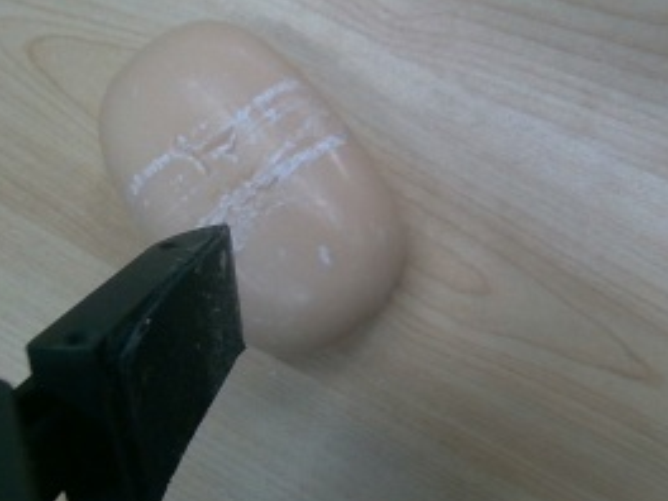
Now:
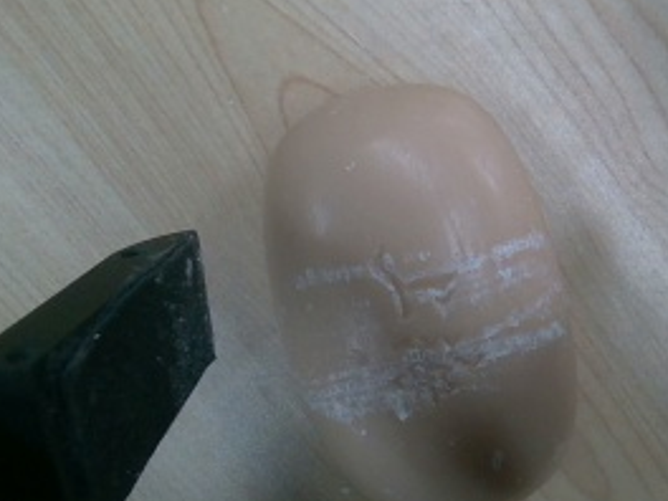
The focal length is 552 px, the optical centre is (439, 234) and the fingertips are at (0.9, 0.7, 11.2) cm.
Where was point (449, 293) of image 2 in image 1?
[233, 143]
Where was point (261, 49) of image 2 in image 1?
[88, 71]
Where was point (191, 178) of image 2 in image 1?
[72, 183]
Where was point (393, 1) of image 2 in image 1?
out of view
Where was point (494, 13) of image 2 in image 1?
out of view
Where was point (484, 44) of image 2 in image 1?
out of view
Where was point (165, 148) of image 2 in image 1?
[48, 169]
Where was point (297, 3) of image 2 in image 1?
[100, 30]
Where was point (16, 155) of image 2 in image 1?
out of view
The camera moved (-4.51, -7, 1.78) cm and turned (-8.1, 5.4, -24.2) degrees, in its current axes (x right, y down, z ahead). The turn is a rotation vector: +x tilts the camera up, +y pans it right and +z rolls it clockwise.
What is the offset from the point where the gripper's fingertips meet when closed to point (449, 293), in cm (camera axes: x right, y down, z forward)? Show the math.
Match in image 1: (233, 143)
Lens distortion: small
With the camera's turn undone = (233, 143) rotated by (8.1, -5.4, 24.2) degrees = (240, -38)
Shift in y = -38 - 293 = -331 px
Pixels from centre = -38 - 234 = -272 px
Depth = (focal length × move down - pixels from centre × move ahead) / shift = (552 × (-7) - (-272) × 1.78) / (-331) = (-3864 - (-484.16)) / (-331) = -3379.84 / (-331) = 10.2 cm
Right of the camera = (x - centre x) × depth / focal length = (449 - 439) × 10.2 / 552 = 0.2 cm
Down from the camera = (y - centre y) × depth / focal length = (293 - 234) × 10.2 / 552 = 1.1 cm
Offset = (right, down, depth) - fingertips = (0.2, 1.1, 10.2) - (0.9, 0.7, 11.2) = (-0.7, 0.4, -1.0) cm
Between the fingers? yes
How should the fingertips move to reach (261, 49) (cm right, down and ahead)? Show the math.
Match in image 1: (88, 71)
Lens distortion: small
With the camera's turn undone = (88, 71) rotated by (8.1, -5.4, 24.2) degrees = (113, -194)
Shift in y = -194 - 49 = -243 px
Pixels from centre = -194 - 234 = -428 px
Depth = (focal length × move down - pixels from centre × move ahead) / shift = (552 × (-7) - (-428) × 1.78) / (-243) = (-3864 - (-761.84)) / (-243) = -3102.16 / (-243) = 12.8 cm
Right of the camera = (x - centre x) × depth / focal length = (261 - 439) × 12.8 / 552 = -4.1 cm
Down from the camera = (y - centre y) × depth / focal length = (49 - 234) × 12.8 / 552 = -4.3 cm
Offset = (right, down, depth) - fingertips = (-4.1, -4.3, 12.8) - (0.9, 0.7, 11.2) = (-5.0, -5.0, 1.6) cm
Between the fingers? no
